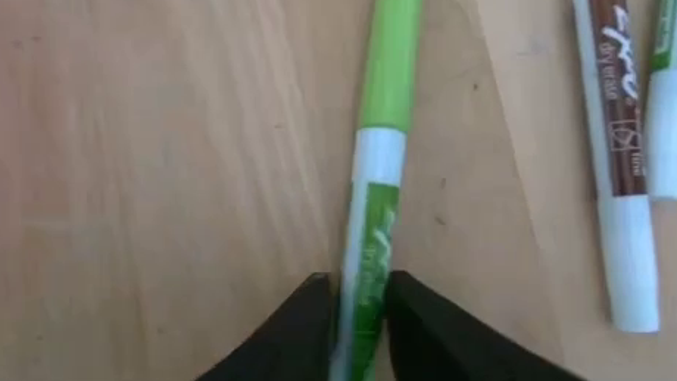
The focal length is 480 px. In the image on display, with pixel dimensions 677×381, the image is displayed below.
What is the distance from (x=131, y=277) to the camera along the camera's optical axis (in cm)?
9.5

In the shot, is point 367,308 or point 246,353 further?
point 367,308

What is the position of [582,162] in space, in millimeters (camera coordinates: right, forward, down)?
(52, 106, -6)

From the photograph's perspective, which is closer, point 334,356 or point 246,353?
point 246,353

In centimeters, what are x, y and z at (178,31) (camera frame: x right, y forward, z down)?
(-3.4, 10.0, -3.3)

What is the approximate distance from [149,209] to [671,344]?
0.378 ft

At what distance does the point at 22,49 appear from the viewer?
0.318 feet

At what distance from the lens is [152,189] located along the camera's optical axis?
0.096 meters

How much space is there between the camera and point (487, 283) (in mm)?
102

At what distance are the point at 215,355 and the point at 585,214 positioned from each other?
8.4 cm

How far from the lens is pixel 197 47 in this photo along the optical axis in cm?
10.0

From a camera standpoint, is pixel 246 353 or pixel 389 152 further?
pixel 389 152

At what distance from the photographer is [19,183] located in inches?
3.68

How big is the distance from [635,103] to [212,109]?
8.9 cm

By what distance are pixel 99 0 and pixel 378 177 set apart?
7.0cm

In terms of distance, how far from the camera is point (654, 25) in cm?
11.3

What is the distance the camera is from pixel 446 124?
104 mm

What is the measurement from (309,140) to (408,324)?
0.042 meters

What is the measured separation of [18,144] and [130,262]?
0.110 feet

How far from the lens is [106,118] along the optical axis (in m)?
0.096

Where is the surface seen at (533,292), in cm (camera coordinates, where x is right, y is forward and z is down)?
(4.1, 10.3, 2.2)
